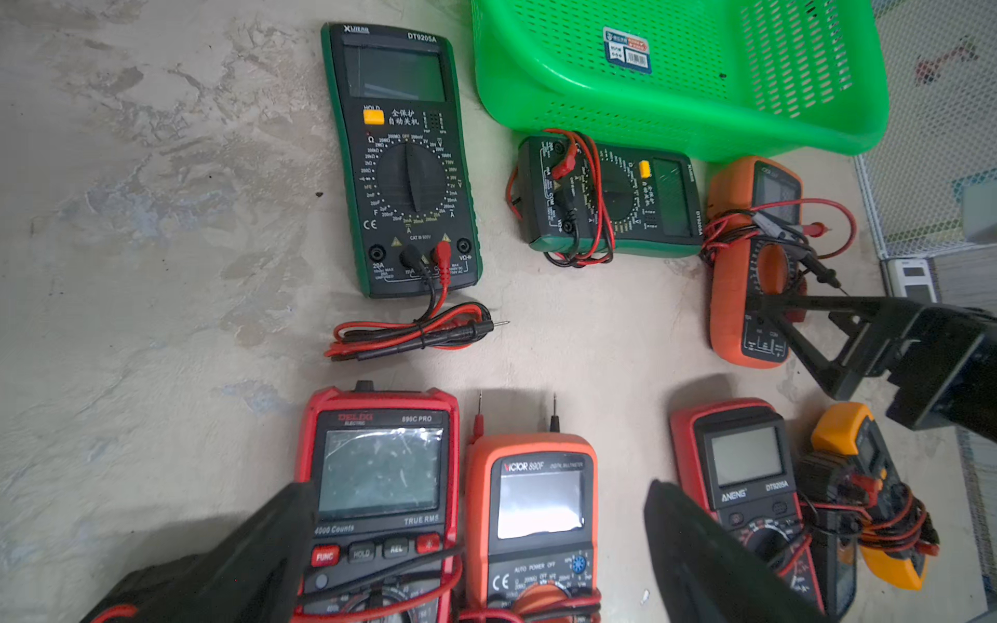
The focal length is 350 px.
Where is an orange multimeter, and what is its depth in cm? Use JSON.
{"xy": [531, 483], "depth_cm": 19.9}
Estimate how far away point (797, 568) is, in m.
0.258
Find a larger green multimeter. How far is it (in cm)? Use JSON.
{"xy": [389, 68], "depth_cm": 22.8}
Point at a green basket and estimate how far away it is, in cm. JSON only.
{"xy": [766, 79], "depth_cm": 35.9}
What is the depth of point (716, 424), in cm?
26.8
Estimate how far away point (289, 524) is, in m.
0.081
